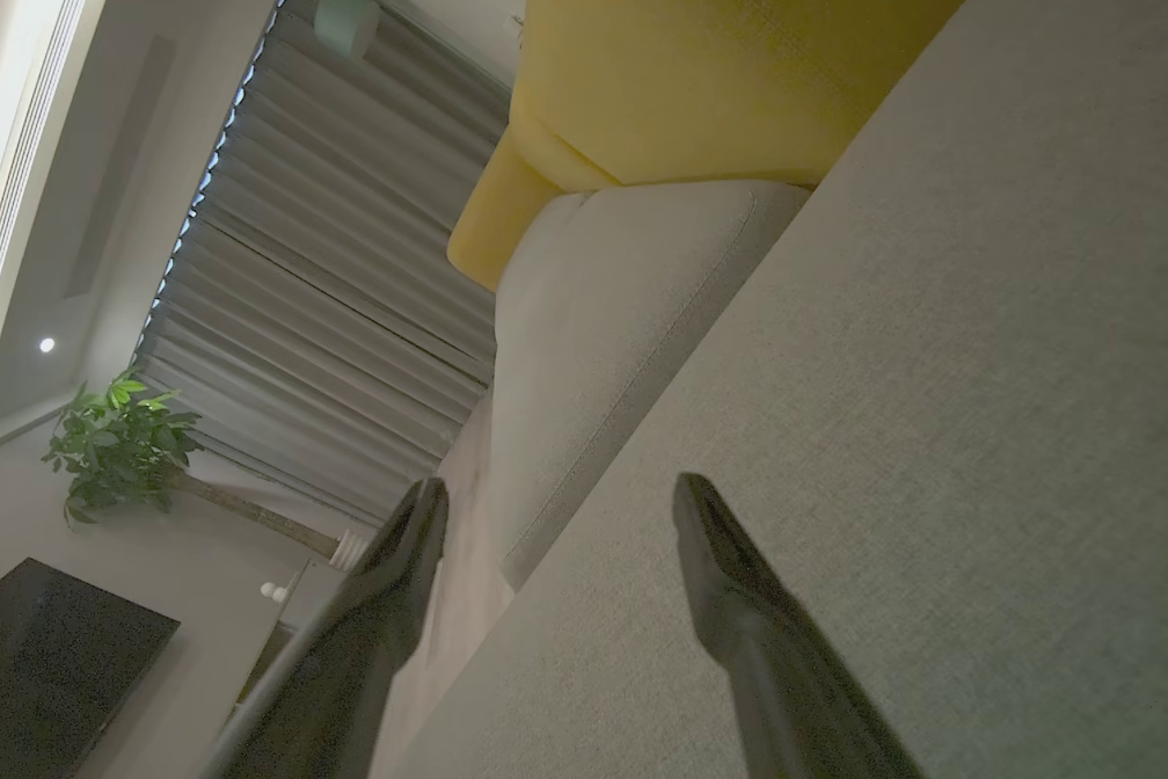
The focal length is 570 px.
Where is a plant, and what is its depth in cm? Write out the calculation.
Location: (121, 444)
Edge pixels: (111, 384), (130, 501)
Size in the image = √((130 − 111)² + (501 − 384)²) = 119 px
Real size ≈ 63.3 cm
Depth = focal length × real size / size in the image = 570 × 63.3 / 119 = 303.2 cm
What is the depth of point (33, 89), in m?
2.169
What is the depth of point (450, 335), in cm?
365.3
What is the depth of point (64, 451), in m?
2.816
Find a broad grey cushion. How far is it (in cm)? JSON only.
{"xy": [584, 359], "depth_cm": 69.5}
